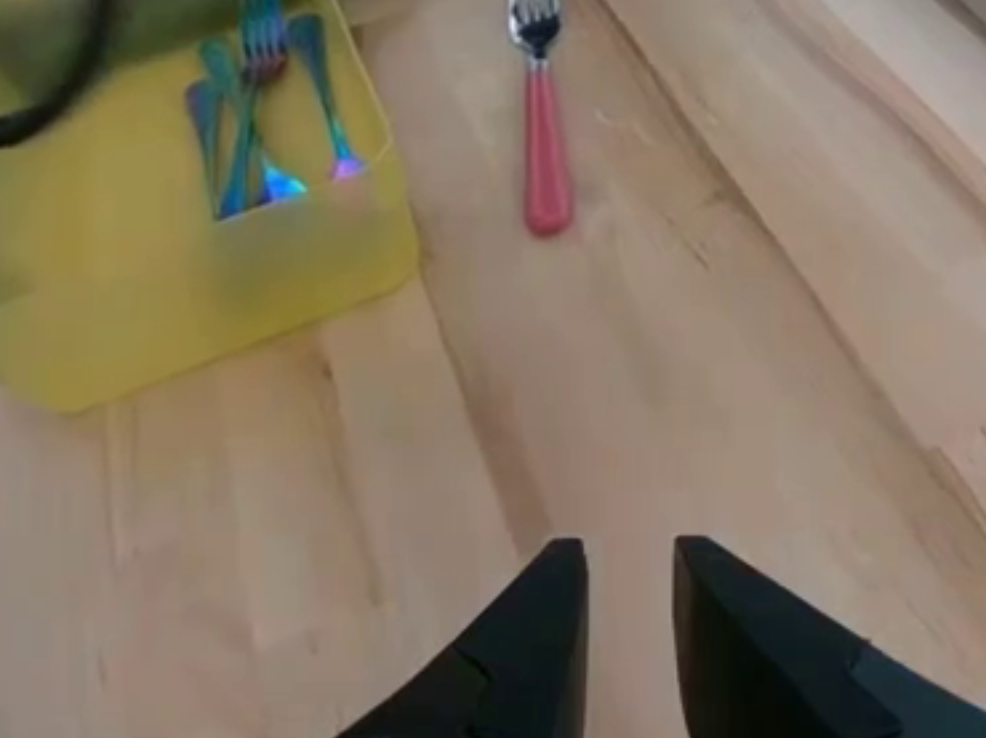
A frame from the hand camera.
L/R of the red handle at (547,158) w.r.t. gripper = left
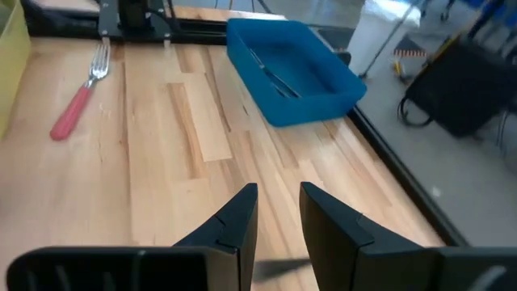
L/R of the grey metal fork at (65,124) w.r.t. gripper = left
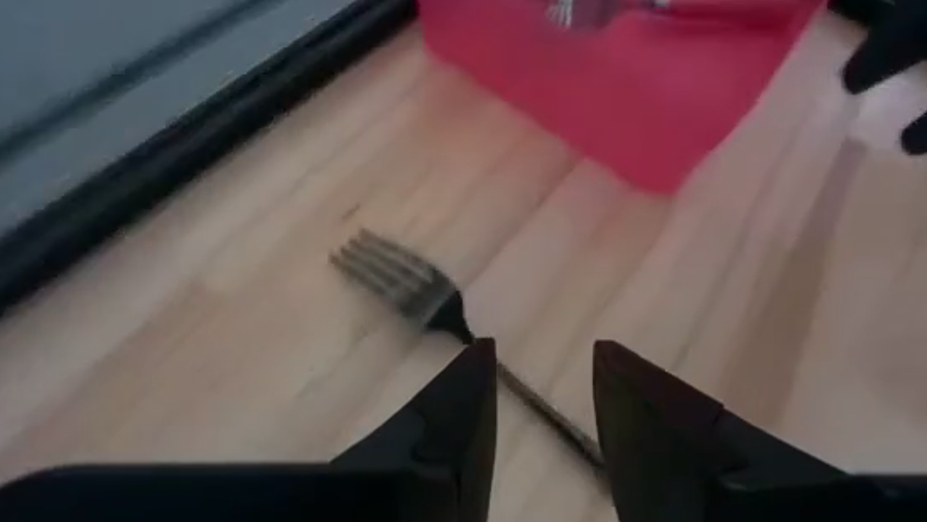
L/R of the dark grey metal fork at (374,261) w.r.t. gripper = left
